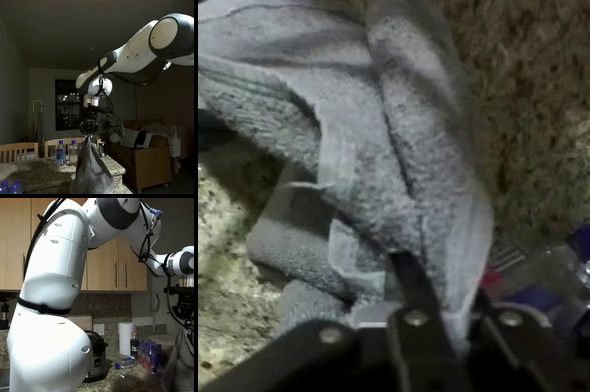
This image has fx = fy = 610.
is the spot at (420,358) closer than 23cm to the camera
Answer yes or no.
yes
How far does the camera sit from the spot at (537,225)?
60.1cm
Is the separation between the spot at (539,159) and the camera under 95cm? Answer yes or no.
yes
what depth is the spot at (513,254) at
59.2cm
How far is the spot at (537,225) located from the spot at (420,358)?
51.0cm
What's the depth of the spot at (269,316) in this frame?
52.5cm
